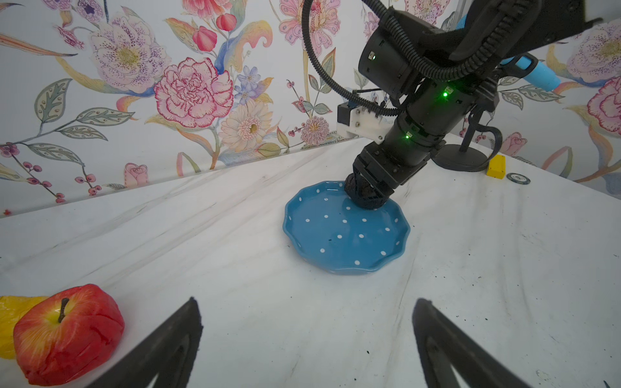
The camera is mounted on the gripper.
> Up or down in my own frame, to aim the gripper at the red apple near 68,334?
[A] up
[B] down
[B]
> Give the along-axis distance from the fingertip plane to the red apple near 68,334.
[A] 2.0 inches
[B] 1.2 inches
[A]
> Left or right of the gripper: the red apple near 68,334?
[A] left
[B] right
[A]
